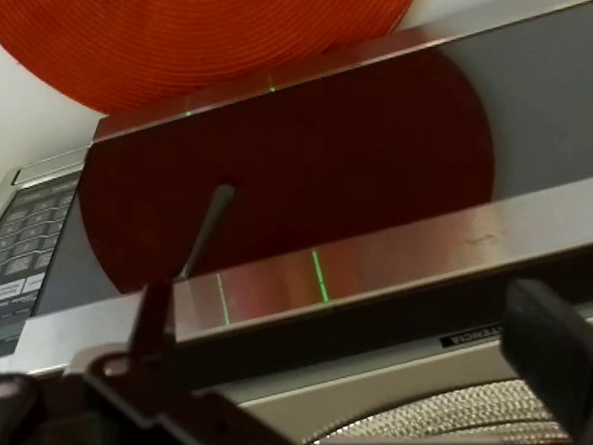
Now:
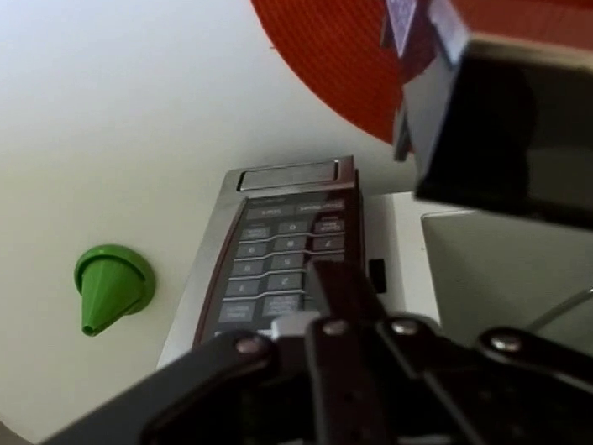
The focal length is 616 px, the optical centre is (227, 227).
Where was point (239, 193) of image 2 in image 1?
[13, 186]
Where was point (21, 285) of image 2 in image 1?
out of view
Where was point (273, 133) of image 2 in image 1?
[43, 131]
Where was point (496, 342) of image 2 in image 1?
on the gripper
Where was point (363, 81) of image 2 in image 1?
[98, 77]
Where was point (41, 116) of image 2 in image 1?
out of view
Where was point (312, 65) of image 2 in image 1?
[54, 71]
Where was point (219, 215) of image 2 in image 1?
out of view
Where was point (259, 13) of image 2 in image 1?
out of view
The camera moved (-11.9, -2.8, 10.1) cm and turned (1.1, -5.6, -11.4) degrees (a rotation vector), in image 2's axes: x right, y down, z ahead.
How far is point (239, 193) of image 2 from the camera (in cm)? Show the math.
Same point in image 1: (13, 186)
Lens distortion: small
With the camera's turn undone = (13, 186) rotated by (-1.1, 5.6, 11.4) degrees = (89, 164)
Shift in x = 89 − 239 = -150 px
Pixels from centre = 89 − 227 = -138 px
Depth = (focal length × move right − pixels from centre × move ahead) / shift = (616 × (-11.9) − (-138) × 10.1) / (-150) = (-7330.4 − (-1393.8)) / (-150) = -5936.6 / (-150) = 39.6 cm
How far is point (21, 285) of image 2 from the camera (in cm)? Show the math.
Same point in image 1: out of view, so can't triangulate
Depth ≈ 55.7 cm
